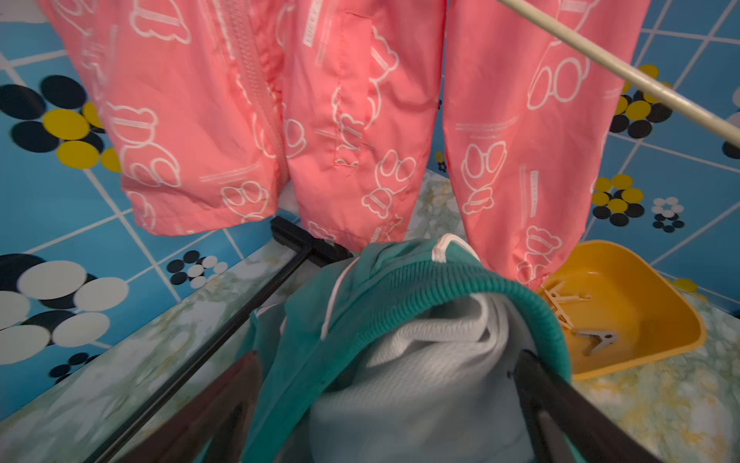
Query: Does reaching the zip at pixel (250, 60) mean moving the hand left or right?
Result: left
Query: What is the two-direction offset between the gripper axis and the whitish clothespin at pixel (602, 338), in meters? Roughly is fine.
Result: Move the gripper 0.32 m to the right and 0.22 m down.
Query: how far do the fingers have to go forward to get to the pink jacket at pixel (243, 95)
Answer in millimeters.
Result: Approximately 164 mm.
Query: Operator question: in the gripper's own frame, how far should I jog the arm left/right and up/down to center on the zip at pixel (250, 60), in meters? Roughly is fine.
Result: The alignment correction needed for the zip at pixel (250, 60) in the gripper's own frame is 0.10 m to the left and 0.10 m up.
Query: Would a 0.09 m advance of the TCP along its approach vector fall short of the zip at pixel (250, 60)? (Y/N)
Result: Y
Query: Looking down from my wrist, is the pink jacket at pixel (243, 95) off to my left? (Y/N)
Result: Y
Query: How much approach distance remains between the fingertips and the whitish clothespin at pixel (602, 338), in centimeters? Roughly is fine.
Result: 20 cm along the approach axis.
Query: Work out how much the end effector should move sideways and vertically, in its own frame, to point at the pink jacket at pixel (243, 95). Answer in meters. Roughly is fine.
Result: To center the pink jacket at pixel (243, 95) on the tool axis, the gripper moves 0.11 m to the left and 0.08 m up.
